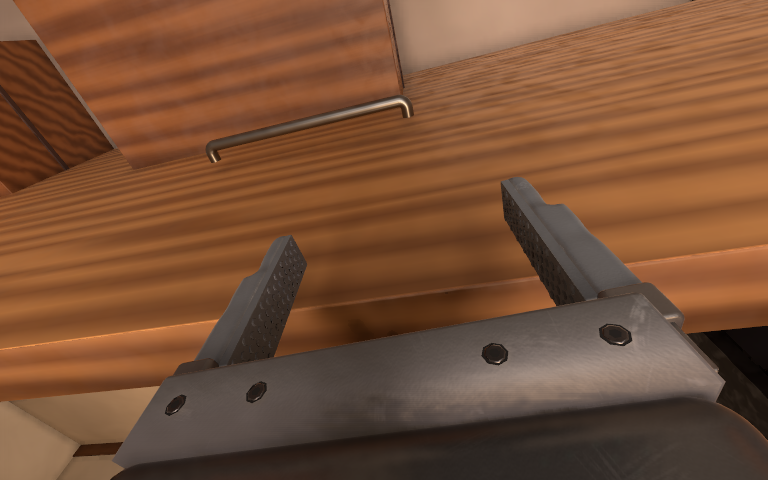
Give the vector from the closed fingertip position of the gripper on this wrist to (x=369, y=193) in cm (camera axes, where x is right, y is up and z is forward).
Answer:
(-1.9, 3.6, 13.8)

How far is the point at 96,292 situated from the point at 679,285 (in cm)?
39.8

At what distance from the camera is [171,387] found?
0.08 m

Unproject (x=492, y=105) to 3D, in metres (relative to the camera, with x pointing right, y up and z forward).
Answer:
(0.150, 0.185, 0.434)

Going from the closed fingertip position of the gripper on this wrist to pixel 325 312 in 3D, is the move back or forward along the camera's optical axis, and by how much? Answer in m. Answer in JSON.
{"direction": "forward", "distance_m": 0.029}

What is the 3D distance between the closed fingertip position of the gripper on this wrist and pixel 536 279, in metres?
0.08

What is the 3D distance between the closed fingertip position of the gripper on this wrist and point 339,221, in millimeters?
115

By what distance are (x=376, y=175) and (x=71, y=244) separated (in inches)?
14.51

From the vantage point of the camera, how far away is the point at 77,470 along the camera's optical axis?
2.31m

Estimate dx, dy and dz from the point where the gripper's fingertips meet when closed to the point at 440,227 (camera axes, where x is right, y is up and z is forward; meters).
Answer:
(0.034, 0.002, 0.064)

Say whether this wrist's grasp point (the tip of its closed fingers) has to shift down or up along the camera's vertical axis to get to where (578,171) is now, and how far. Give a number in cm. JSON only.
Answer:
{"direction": "up", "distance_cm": 4.5}

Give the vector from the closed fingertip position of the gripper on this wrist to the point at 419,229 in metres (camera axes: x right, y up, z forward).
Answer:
(0.020, 0.001, 0.068)

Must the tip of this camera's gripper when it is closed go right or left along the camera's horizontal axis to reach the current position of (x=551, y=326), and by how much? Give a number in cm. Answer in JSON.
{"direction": "right", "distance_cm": 2.7}

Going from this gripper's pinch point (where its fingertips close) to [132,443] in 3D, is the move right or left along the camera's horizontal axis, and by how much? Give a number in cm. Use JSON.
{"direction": "left", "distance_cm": 5.9}

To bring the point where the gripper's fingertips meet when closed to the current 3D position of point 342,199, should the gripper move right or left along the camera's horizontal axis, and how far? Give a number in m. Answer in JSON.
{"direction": "left", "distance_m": 0.044}

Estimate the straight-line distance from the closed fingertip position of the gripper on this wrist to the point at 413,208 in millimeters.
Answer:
99

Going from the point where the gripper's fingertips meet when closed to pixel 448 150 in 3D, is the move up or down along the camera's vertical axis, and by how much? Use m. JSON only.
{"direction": "up", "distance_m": 0.088}

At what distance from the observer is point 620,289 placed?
75 mm

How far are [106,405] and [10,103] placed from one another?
2.12 metres

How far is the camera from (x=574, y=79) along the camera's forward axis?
445mm
